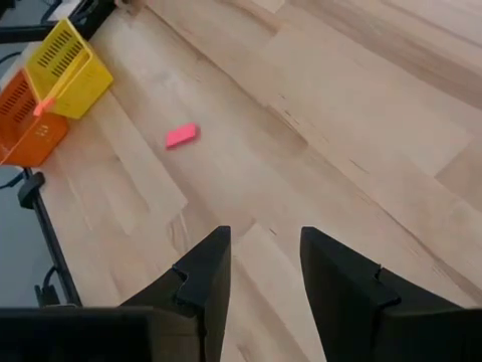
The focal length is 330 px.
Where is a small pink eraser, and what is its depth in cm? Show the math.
Position in the image: (186, 132)
Edges: (165, 143), (197, 127)
Span in pixels = √((197 − 165)² + (143 − 127)²) = 36 px
Physical span ≈ 4.8 cm
Distance = focal length × physical span / span in pixels = 330 × 4.8 / 36 = 44.0 cm
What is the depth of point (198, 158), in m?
0.391
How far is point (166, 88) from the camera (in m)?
0.454
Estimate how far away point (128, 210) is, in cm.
41.9
